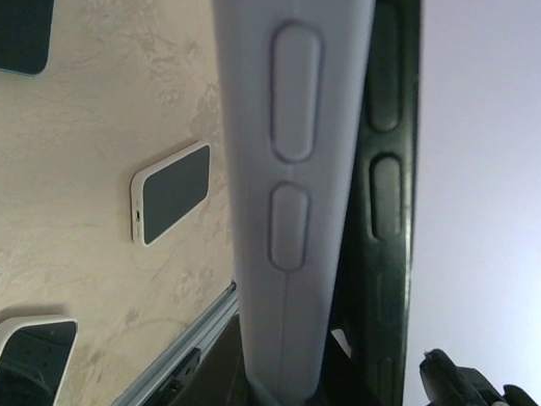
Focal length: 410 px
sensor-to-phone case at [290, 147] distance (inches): 1.8
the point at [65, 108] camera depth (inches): 10.6
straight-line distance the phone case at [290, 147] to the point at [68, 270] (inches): 12.2
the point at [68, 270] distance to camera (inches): 12.1
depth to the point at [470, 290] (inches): 28.6
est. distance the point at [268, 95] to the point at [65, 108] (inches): 10.7
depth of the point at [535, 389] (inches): 28.9
